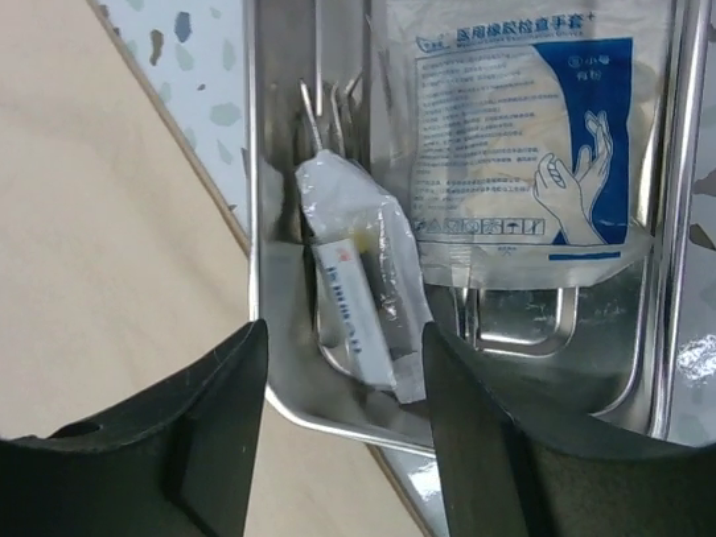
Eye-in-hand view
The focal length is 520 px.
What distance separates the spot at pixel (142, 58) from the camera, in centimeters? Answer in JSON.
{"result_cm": 29.4}
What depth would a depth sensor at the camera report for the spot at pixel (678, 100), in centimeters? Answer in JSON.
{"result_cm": 15.7}
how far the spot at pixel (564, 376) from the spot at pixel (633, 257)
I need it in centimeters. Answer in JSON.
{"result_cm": 5.6}
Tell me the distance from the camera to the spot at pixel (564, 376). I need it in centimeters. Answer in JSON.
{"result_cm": 21.2}
